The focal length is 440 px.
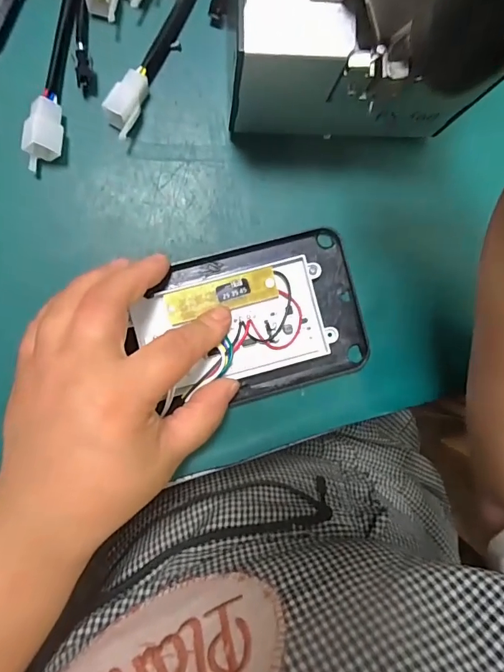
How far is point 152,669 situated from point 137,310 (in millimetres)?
176

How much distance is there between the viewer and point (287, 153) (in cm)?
26.5

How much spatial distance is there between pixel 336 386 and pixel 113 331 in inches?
5.41

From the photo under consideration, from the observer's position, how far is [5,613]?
0.645 feet

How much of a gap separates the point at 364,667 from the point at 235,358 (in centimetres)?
15.3

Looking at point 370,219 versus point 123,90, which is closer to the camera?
point 123,90

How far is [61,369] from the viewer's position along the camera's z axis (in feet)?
0.664

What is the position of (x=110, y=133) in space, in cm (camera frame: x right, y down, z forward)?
(-8.3, -11.9, 25.3)

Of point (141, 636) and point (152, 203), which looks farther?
point (152, 203)

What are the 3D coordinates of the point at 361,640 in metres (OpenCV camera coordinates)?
(0.046, 0.129, 0.188)

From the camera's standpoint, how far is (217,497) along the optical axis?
12.43 inches

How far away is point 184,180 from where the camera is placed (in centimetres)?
25.8

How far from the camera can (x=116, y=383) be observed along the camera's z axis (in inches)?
7.83

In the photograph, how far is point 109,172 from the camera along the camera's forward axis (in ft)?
0.836

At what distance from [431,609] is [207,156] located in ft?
0.854

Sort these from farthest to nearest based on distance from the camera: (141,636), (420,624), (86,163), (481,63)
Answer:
(86,163), (141,636), (420,624), (481,63)

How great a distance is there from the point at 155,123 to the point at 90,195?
57 millimetres

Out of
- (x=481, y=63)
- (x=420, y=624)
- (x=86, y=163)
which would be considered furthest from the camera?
(x=86, y=163)

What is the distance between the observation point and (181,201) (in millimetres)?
258

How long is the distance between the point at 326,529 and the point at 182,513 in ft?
0.328

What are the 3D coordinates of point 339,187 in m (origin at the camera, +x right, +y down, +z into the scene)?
(0.053, -0.091, 0.268)

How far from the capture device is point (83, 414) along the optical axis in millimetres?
193
